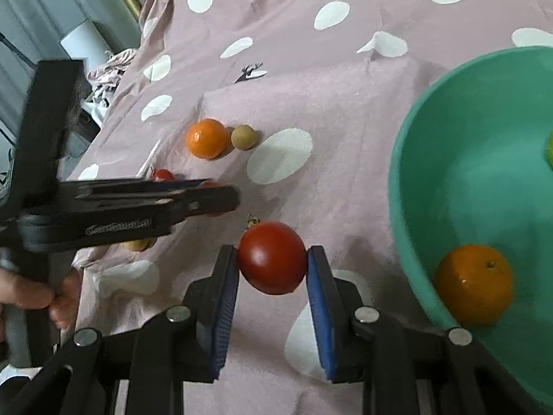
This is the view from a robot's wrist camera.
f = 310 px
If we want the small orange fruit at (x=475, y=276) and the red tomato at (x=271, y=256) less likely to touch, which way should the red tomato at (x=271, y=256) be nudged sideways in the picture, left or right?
Left
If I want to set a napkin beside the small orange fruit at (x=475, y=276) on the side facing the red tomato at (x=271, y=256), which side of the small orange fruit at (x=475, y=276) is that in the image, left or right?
Left
